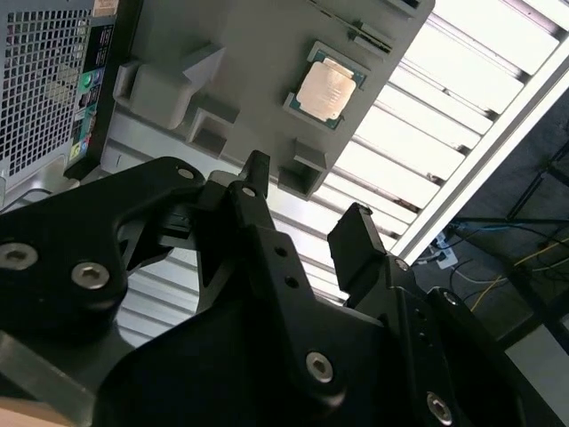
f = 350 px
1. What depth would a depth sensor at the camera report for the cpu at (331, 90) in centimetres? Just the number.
30.7
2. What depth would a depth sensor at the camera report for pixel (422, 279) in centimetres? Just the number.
150.5
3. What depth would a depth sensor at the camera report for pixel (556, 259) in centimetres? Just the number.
141.7
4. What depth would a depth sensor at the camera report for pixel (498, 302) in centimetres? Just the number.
155.2
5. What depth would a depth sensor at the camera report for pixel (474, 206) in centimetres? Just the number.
131.5
